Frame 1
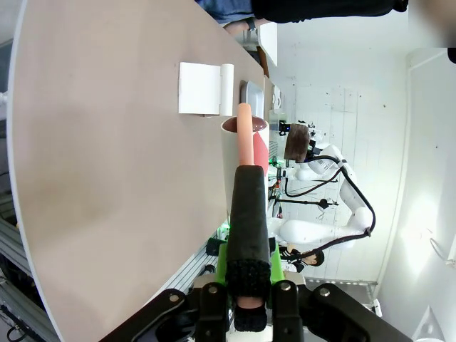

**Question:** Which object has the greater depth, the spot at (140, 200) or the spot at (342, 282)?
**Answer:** Farther: the spot at (342, 282)

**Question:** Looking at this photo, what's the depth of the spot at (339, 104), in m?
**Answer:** Depth: 3.54 meters.

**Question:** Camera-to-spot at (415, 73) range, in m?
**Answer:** 2.75 meters.

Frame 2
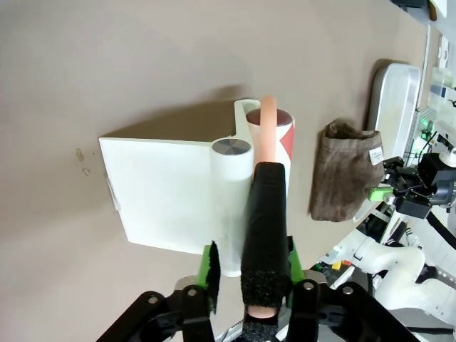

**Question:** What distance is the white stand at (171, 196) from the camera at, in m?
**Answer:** About 0.18 meters.

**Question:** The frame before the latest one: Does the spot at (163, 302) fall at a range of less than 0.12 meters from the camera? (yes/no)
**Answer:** Yes.

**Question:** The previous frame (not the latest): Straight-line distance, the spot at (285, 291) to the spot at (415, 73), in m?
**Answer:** Just about 3.99 meters.

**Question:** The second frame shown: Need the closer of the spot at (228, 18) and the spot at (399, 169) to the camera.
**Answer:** The closer one is the spot at (228, 18).

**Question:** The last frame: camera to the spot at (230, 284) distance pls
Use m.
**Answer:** Roughly 0.38 meters.

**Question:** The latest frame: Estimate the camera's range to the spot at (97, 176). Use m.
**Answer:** Close to 0.18 meters.

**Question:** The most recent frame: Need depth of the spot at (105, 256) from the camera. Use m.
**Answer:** I'd estimate 0.22 meters.

